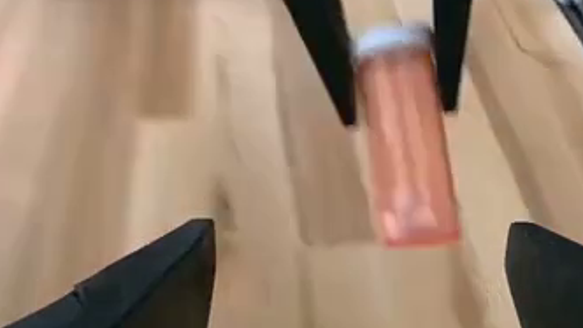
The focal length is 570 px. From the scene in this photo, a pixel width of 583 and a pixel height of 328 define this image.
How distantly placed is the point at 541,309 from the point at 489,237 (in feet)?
0.729

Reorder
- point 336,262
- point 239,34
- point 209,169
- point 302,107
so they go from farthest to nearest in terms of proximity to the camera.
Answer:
point 239,34 → point 302,107 → point 209,169 → point 336,262

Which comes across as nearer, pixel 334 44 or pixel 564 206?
pixel 334 44

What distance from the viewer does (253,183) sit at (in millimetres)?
329

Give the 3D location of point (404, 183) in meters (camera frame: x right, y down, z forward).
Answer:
(0.035, 0.006, 0.172)

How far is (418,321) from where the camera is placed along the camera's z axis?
0.897ft

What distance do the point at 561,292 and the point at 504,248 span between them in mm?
226

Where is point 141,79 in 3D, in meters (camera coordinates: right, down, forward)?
(-0.100, -0.057, 0.387)

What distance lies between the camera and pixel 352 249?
0.300 metres

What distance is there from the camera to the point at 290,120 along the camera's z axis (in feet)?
1.182

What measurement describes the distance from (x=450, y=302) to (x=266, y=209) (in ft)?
0.358

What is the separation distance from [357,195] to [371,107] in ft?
0.488

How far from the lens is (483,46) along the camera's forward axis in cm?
40.3

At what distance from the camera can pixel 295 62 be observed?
15.60 inches

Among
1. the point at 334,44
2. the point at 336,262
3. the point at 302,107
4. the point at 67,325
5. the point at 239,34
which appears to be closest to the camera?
the point at 67,325

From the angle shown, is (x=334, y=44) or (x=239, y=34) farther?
(x=239, y=34)

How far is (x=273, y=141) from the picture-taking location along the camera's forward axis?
0.350m

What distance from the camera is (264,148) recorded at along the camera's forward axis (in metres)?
0.346

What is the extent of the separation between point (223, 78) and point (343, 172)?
0.370ft

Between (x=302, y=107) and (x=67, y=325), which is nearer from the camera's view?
(x=67, y=325)

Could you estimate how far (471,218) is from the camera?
31.1 centimetres

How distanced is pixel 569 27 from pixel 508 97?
10.0 cm

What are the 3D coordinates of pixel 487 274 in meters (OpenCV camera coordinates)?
(0.101, 0.057, 0.288)
